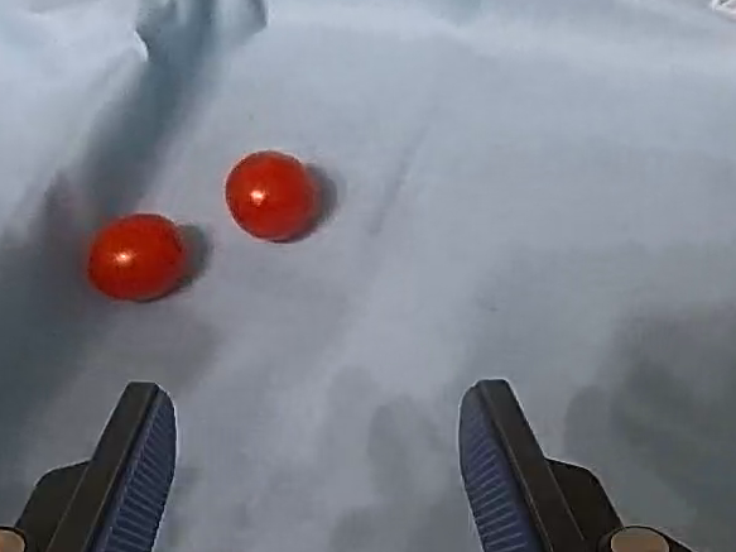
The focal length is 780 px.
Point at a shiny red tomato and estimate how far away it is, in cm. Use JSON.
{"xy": [134, 254], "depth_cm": 22.3}
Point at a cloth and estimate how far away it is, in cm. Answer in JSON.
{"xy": [681, 43], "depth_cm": 24.6}
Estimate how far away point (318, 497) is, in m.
0.189
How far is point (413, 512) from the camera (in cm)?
18.3
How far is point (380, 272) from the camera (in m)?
0.228
